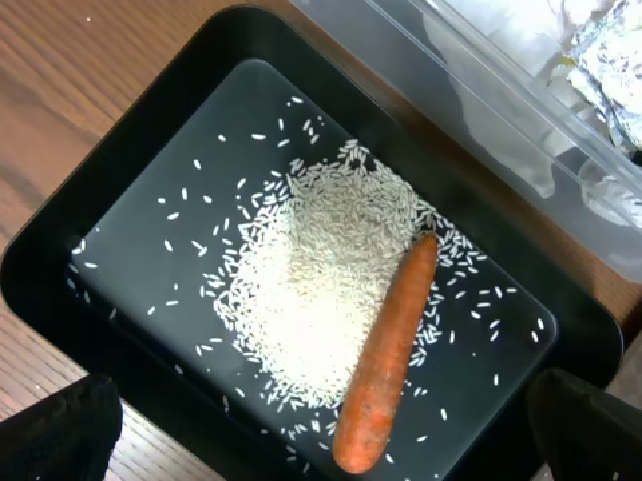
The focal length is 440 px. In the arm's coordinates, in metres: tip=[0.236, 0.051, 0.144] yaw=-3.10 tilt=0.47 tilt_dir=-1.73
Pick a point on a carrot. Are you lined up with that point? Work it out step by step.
Carrot: at (373, 396)
Going straight down, the gripper lands at: (292, 303)
Gap right in the image ≈ 0.042 m
Gap up in the image ≈ -0.045 m
Image right, in the arm's axes = (cos(yaw), sin(yaw)) = (cos(-3.10), sin(-3.10)) = (-0.999, -0.042)
Image up, in the arm's axes = (-sin(yaw), cos(yaw)) = (0.042, -0.999)
Move = gap right × image right + gap up × image up = 0.042 × (-0.999, -0.042) + (-0.045) × (0.042, -0.999) = (-0.044, 0.043) m
New position = tip + move = (0.236, 0.051) + (-0.044, 0.043) = (0.192, 0.094) m
Length of the move = √((-0.044)² + 0.043²) = 0.062 m
Lined up (within 0.02 m)? 0.062 ≥ 0.02, so no
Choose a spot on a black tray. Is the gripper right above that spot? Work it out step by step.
Black tray: at (209, 98)
Going straight down, the gripper lands at: (292, 303)
Gap right in the image ≈ -0.047 m
Gap up in the image ≈ 0.114 m
Image right, in the arm's axes = (cos(yaw), sin(yaw)) = (cos(-3.10), sin(-3.10)) = (-0.999, -0.042)
Image up, in the arm's axes = (-sin(yaw), cos(yaw)) = (0.042, -0.999)
Move = gap right × image right + gap up × image up = -0.047 × (-0.999, -0.042) + 0.114 × (0.042, -0.999) = (0.052, -0.112) m
New position = tip + move = (0.236, 0.051) + (0.052, -0.112) = (0.288, -0.061) m
Length of the move = √(0.052² + (-0.112)²) = 0.123 m
Lined up (within 0.02 m)? 0.123 ≥ 0.02, so no
